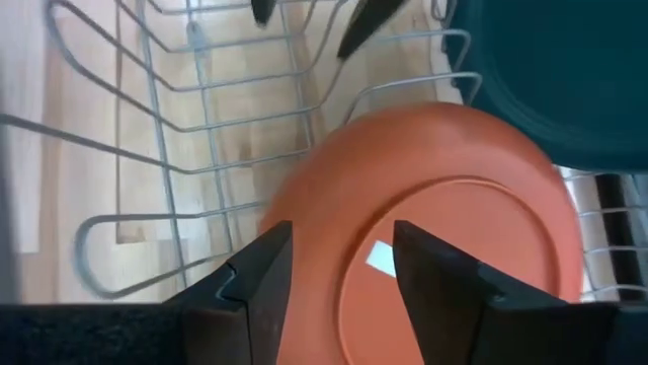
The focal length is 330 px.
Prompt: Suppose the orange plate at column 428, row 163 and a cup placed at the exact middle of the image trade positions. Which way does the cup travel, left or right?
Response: Right

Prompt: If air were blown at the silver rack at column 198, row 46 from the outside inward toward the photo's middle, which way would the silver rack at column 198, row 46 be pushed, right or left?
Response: Right

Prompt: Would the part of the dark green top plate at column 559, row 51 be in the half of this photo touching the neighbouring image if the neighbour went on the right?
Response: Yes

